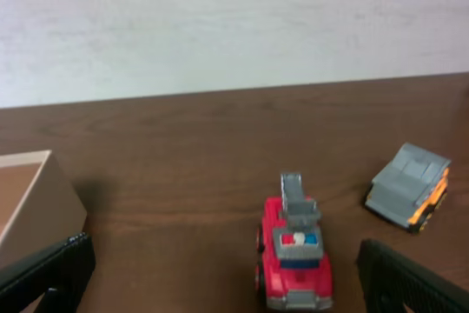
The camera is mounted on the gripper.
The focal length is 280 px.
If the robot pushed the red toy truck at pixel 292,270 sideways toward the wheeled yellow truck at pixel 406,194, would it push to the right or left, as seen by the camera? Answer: right
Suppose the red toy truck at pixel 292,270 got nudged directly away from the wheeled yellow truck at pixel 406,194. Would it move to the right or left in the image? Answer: left
